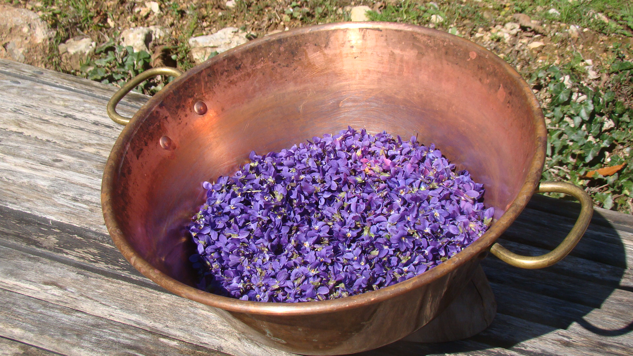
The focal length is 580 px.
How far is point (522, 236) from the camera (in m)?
0.555
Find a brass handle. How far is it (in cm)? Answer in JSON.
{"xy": [567, 240], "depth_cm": 38.6}
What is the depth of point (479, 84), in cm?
48.6
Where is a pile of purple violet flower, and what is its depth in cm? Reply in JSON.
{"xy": [333, 218], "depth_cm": 49.4}
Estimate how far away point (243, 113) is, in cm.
55.3
